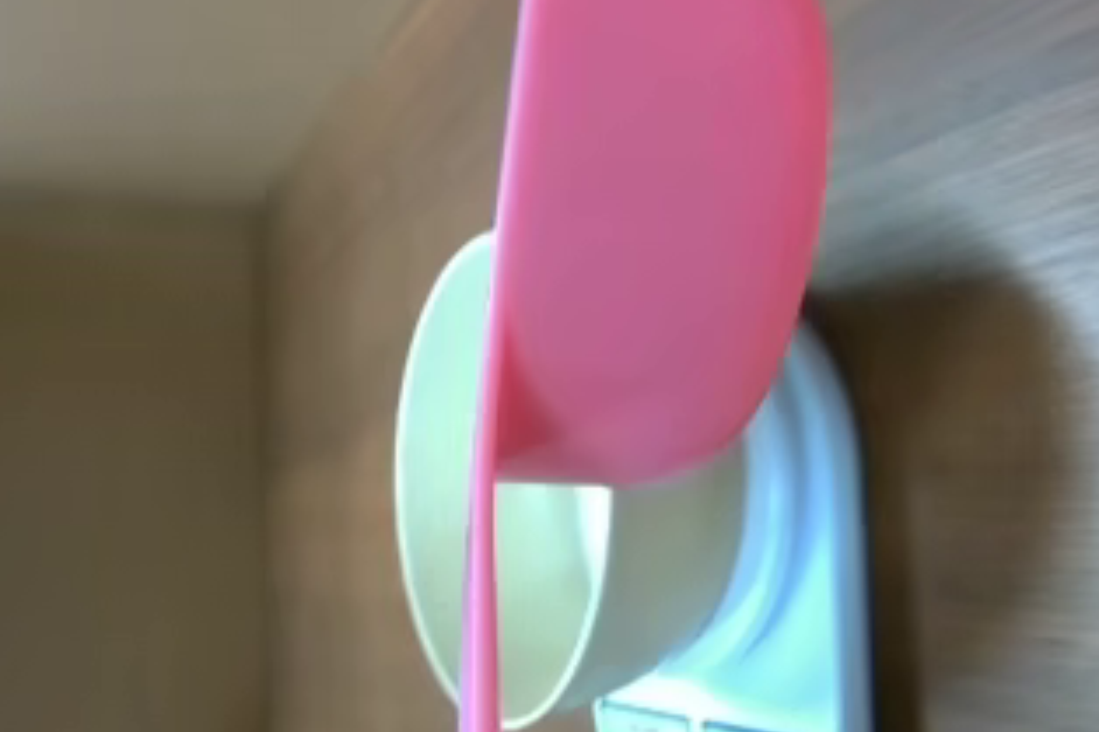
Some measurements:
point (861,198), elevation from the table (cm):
0.0
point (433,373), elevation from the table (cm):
9.6
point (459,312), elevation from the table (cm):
9.4
